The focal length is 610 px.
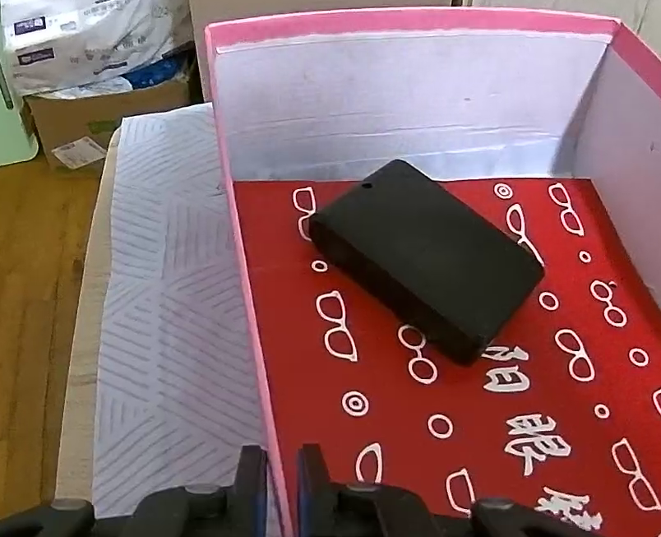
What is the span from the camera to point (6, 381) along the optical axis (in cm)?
99.8

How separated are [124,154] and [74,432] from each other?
0.17 m

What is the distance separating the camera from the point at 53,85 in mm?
1095

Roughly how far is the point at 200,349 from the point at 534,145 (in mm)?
203

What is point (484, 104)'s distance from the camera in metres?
0.29

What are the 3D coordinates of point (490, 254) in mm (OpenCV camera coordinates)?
(68, -7, 257)

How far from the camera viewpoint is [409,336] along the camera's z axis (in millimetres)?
243

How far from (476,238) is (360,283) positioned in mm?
55

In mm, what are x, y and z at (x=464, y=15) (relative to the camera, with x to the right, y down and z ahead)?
(61, -112, 253)

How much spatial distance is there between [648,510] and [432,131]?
198 mm

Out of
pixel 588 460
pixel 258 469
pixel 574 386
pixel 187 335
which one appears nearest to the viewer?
pixel 258 469

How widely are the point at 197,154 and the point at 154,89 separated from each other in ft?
3.06

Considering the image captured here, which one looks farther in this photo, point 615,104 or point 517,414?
point 615,104

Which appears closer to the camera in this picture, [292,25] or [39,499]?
[292,25]

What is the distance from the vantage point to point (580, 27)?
266 millimetres

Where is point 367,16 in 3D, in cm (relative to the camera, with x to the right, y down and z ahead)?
(1.7, -10.6, 24.6)

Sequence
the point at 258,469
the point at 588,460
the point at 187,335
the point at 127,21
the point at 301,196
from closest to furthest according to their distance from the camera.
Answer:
the point at 258,469, the point at 588,460, the point at 187,335, the point at 301,196, the point at 127,21

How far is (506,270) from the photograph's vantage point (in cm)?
25.3

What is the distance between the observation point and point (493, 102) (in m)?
0.29

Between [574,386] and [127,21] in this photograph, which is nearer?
[574,386]

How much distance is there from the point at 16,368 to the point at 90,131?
1.714ft

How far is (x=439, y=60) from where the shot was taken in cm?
26.8

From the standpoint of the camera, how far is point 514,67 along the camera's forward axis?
278 millimetres
